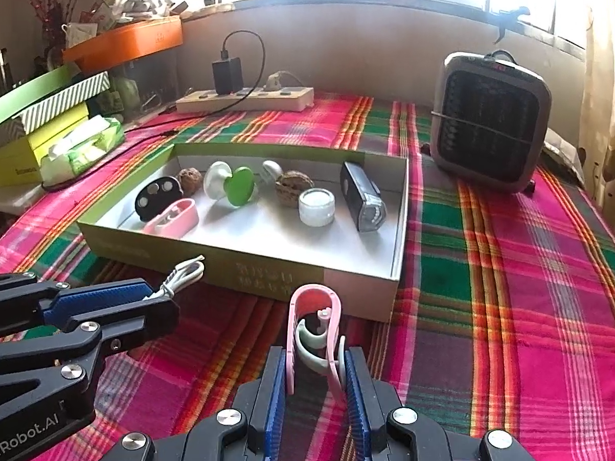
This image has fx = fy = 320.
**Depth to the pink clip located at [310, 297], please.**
It's about 13.4 centimeters away.

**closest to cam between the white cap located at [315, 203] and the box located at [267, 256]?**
the box

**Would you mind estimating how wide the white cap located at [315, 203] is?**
2.6 centimeters

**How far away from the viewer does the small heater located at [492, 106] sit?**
That's 22.3 centimeters.

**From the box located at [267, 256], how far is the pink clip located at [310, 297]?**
About 3.9 centimeters.

